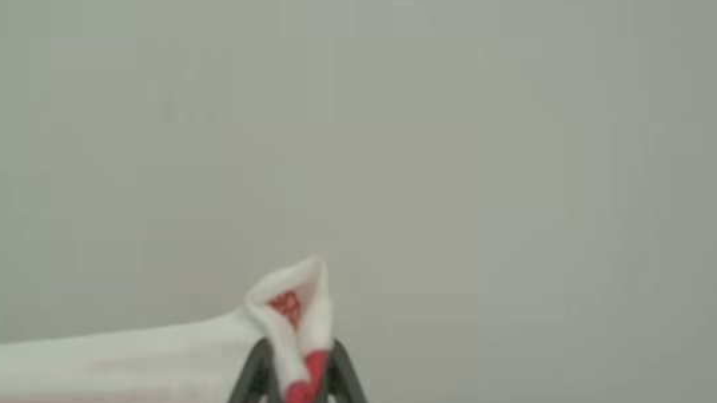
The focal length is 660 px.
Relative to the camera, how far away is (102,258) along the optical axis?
21.57 inches

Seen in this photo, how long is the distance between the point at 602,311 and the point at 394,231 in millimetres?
153

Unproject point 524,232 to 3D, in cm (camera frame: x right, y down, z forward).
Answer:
(11.0, 2.2, 45.4)

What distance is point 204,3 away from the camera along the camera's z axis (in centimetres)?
47.6

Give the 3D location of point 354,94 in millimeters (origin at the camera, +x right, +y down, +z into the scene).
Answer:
(-5, -72, 464)

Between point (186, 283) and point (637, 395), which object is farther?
point (186, 283)

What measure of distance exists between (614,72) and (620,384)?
212 millimetres

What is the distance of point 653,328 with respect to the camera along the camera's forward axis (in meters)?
0.447

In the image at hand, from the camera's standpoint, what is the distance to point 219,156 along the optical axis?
49.9 centimetres

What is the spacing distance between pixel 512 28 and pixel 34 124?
379 millimetres

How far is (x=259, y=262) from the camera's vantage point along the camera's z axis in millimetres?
508

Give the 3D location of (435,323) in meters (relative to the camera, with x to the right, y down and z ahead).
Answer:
(0.056, 0.091, 0.484)

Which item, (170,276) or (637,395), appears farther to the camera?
(170,276)

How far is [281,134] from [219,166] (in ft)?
0.185

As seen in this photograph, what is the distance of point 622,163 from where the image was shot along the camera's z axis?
0.431 meters

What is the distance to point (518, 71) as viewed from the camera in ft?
1.427

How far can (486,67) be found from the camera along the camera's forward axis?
43.9 cm

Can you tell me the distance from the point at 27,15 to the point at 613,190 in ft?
1.476

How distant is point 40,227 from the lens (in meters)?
0.558

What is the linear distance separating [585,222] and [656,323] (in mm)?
85
